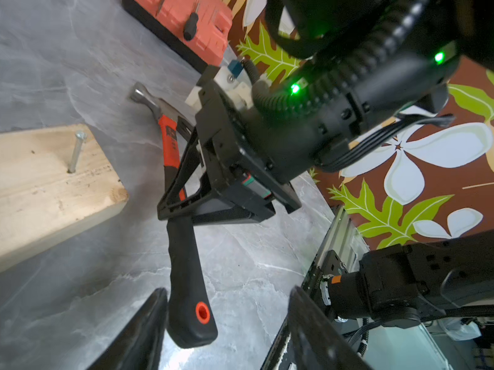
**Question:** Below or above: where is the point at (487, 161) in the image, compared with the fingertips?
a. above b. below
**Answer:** a

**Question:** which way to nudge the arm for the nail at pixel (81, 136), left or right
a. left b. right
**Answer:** a

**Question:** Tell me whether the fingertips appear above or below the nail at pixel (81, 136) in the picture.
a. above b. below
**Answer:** b

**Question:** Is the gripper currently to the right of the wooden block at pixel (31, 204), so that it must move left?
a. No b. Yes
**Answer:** b

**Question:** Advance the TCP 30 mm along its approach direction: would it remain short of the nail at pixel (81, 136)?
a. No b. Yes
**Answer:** b

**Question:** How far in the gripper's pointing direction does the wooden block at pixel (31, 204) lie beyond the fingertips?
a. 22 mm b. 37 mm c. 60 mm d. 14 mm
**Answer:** c

